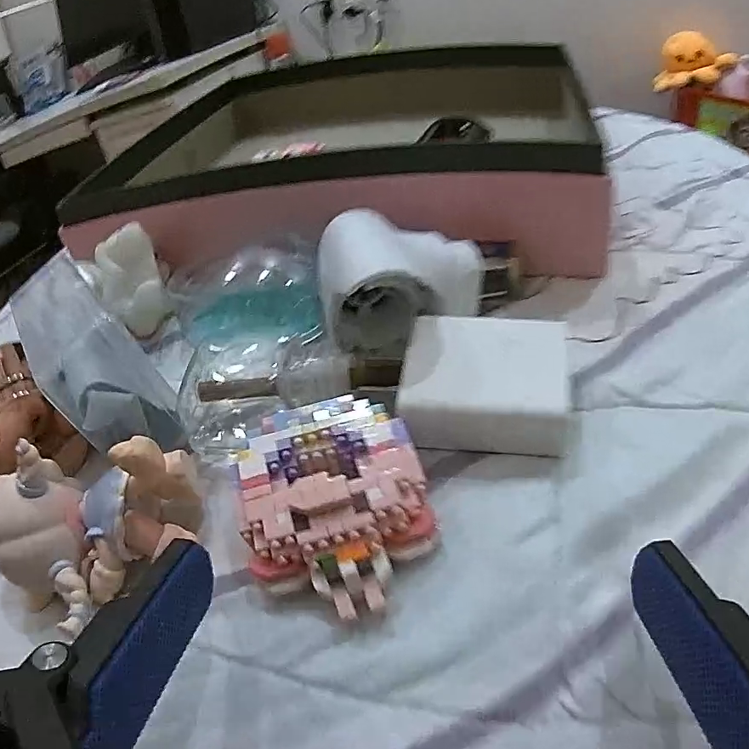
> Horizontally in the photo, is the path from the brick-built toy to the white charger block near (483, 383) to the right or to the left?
Right
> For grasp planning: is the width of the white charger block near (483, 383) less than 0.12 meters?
Yes
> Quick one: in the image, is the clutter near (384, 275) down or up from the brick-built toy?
Up
